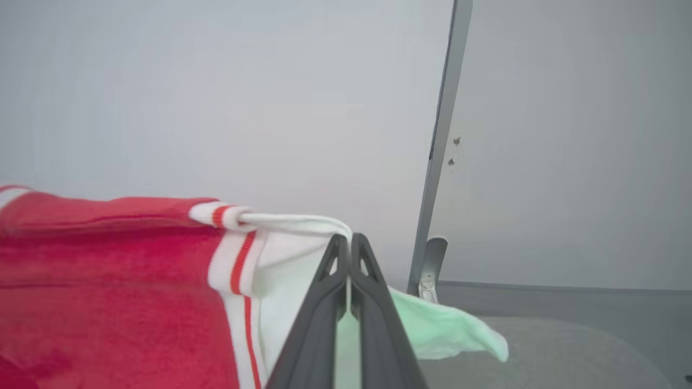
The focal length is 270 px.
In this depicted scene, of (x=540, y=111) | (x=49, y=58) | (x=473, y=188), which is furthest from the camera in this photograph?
(x=473, y=188)

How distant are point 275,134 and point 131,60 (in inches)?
7.22

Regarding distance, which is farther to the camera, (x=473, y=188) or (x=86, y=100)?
(x=473, y=188)

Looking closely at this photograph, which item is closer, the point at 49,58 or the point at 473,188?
the point at 49,58

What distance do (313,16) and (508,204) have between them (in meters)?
0.47

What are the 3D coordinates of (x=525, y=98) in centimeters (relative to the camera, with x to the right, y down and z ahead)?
(26.6, -14.1, 38.6)

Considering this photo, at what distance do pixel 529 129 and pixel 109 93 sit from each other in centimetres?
59.1

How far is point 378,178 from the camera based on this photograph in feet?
1.34

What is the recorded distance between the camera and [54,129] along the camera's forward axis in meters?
0.35

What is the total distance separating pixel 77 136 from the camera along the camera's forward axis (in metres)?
0.35

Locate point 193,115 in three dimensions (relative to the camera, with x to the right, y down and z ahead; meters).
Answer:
(-0.196, -0.103, 0.346)

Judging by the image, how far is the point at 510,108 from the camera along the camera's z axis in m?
0.40

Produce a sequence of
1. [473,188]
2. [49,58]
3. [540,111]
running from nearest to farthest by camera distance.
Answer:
[49,58], [540,111], [473,188]

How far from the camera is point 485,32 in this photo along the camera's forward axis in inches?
14.06

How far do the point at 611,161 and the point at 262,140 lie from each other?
0.59 m

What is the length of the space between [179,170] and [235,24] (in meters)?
0.22

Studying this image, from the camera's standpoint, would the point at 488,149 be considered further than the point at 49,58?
Yes

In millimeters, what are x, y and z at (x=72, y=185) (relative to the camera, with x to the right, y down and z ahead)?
(-423, -15, 400)

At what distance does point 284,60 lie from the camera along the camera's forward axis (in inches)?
12.25

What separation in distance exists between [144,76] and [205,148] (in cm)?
10.8

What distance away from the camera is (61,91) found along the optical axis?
0.32 metres

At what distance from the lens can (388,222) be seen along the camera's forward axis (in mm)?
465

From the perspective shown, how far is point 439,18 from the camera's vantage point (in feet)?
1.07
